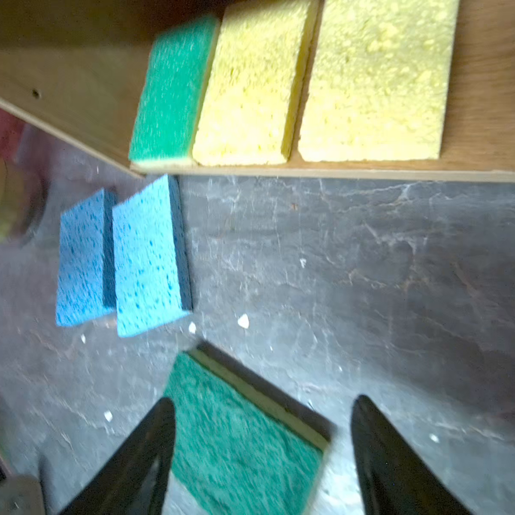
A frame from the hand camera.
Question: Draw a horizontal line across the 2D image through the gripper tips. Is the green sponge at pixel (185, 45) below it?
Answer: No.

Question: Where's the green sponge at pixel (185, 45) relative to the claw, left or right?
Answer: From what I can see, left.

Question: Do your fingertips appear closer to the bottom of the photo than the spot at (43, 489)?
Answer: No.

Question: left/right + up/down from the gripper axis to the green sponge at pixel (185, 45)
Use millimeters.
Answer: Move the gripper 58 millimeters to the left and 122 millimeters up.

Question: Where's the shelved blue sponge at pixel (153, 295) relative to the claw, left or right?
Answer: From what I can see, left.

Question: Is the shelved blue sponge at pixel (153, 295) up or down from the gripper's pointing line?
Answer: You'd move down.

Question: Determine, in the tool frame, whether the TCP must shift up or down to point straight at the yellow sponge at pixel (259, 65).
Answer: You'd move up.

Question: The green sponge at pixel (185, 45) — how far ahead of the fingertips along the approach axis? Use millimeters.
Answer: About 229 millimeters.

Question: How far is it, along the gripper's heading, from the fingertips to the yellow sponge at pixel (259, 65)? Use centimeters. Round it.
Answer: 18 centimeters ahead.

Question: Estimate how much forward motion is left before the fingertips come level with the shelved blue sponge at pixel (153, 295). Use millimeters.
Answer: Still 141 millimeters.

